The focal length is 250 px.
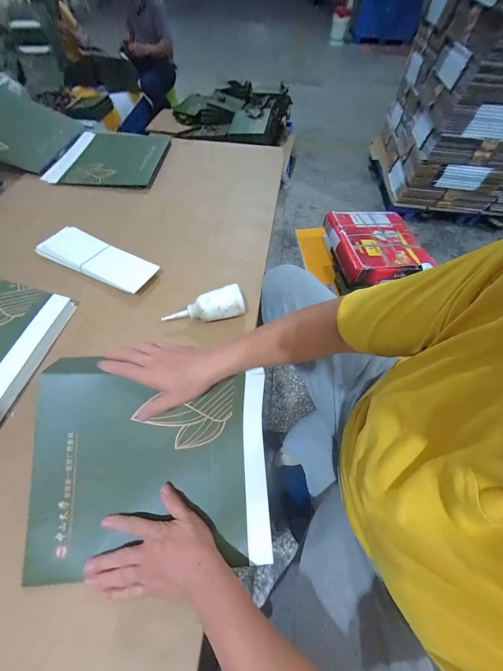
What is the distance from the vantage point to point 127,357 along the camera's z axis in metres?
0.344

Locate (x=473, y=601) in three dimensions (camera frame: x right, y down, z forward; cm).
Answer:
(14.2, 17.1, 15.4)

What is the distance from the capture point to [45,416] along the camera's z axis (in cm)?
33.0

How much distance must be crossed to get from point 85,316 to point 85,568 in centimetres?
42.5

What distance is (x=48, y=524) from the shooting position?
320 mm

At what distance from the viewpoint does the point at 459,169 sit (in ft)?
4.925

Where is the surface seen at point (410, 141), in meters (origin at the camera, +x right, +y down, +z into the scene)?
(1.038, -1.263, 1.693)

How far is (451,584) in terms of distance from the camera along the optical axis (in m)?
0.167

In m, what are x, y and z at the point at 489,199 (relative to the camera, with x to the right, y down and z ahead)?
(1.471, -0.835, 1.591)

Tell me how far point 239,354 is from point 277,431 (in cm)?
83.2

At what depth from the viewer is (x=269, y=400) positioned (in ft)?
3.707

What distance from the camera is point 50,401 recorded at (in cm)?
33.5

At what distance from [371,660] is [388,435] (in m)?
0.269

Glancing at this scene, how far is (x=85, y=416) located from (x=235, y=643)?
317 millimetres

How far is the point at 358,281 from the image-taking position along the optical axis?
1.208 meters

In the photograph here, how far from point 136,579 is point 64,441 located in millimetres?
200

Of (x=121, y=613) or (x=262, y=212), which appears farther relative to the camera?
(x=262, y=212)

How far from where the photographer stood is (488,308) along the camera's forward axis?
18.8 cm

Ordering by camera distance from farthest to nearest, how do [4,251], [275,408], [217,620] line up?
[275,408], [4,251], [217,620]

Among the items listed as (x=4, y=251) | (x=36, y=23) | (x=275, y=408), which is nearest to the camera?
(x=4, y=251)

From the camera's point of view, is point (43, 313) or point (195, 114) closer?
point (43, 313)

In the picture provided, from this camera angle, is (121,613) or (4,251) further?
(4,251)

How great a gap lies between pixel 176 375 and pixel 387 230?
148.4 centimetres
